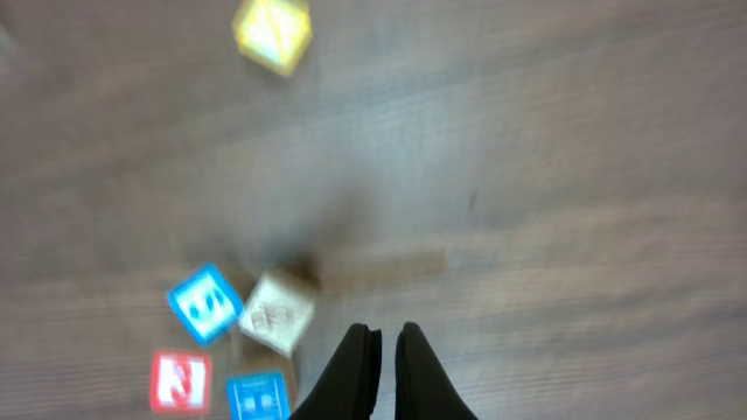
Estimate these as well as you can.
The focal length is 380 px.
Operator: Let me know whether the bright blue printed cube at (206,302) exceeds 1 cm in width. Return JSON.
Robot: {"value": true}
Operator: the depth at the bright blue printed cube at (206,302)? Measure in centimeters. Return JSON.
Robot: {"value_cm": 19.3}
